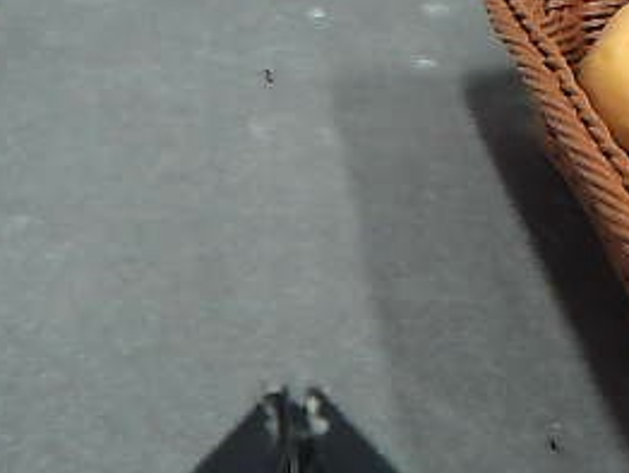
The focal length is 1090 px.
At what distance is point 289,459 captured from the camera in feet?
0.37

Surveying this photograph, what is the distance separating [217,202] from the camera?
1.351 feet

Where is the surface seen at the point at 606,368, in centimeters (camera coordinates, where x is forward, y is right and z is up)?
(33.4, 8.8, -4.0)

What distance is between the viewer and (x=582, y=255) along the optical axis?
0.39m

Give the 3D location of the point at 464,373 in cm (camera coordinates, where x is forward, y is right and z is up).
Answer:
(33.1, 4.5, -4.1)

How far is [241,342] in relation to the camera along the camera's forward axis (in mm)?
342

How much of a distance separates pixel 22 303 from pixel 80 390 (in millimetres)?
49

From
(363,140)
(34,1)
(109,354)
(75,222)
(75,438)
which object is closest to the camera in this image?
(75,438)

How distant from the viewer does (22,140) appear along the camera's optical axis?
0.45 metres

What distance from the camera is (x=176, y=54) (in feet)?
1.73

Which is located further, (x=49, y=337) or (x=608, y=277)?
(x=608, y=277)

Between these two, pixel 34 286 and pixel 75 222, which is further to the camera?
pixel 75 222

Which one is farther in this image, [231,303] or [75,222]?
[75,222]

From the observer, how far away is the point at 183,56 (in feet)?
1.72

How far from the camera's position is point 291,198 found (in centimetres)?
41.4

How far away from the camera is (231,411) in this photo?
1.035 ft

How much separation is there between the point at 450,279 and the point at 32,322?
0.14m

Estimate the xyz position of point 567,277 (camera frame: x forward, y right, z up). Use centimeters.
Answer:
(37.4, 8.6, -1.4)

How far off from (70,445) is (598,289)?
18.0 centimetres

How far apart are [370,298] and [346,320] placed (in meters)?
0.01

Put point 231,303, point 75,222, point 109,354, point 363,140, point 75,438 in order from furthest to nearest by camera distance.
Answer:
point 363,140
point 75,222
point 231,303
point 109,354
point 75,438

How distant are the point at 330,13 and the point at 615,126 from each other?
21.3cm

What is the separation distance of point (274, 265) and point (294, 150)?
84 mm
